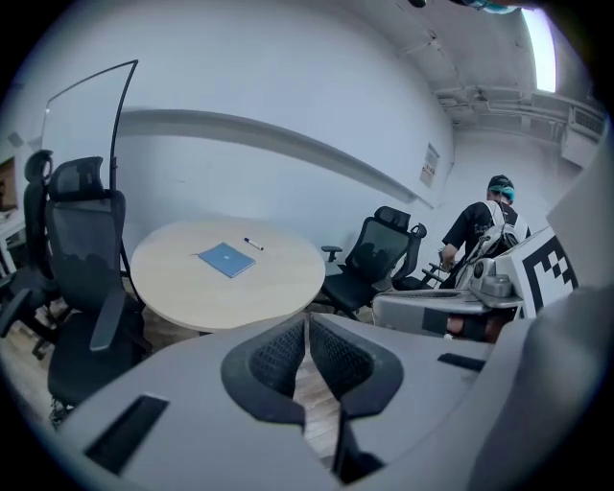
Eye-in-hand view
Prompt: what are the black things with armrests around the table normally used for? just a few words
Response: sitting on

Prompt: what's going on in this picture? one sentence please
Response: a gripper is in front of a round table with a blue notebook and a pen on it, with black office chairs around it and a person in a dark shirt off to the right.

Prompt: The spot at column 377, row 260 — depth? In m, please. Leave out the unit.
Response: 1.292

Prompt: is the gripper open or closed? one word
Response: closed

